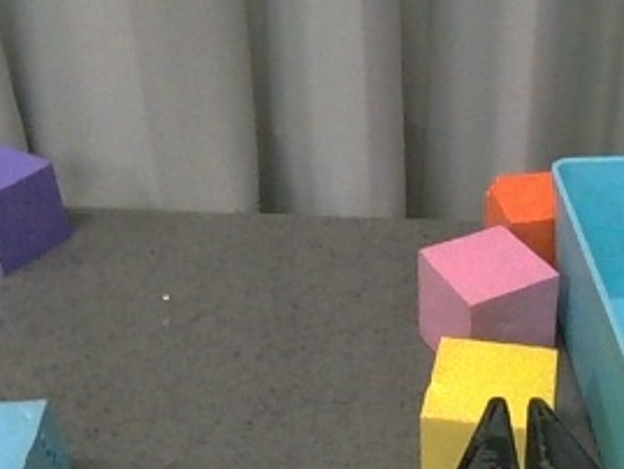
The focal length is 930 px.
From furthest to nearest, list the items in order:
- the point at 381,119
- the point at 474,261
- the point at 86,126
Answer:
1. the point at 86,126
2. the point at 381,119
3. the point at 474,261

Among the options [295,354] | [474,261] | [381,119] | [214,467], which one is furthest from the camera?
[381,119]

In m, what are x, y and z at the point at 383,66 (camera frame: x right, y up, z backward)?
(0.050, 0.116, -0.635)

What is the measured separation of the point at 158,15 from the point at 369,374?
277mm

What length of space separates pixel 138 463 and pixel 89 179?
0.301 metres

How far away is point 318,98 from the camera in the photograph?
659 millimetres

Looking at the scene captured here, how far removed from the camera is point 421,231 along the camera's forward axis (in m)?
0.679

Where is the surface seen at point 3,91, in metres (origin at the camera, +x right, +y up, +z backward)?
(-0.225, 0.106, -0.707)

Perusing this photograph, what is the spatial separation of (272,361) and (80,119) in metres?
0.269

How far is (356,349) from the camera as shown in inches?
22.20

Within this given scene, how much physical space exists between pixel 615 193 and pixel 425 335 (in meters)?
0.145

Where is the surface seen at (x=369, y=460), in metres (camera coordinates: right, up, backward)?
(0.031, -0.118, -0.484)

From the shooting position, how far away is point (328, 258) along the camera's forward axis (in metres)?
0.651

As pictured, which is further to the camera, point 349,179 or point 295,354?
point 349,179

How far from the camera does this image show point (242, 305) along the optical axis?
611 millimetres

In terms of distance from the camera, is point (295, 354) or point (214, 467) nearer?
point (214, 467)

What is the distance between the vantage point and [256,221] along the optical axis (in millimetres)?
700

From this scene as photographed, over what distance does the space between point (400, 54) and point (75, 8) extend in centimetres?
22.9

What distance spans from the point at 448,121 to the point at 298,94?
0.115 meters

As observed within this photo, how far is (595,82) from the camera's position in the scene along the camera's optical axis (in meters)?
0.673

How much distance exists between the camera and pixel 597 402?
0.461 metres

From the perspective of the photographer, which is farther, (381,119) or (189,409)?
(381,119)

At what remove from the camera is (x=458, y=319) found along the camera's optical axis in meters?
0.508
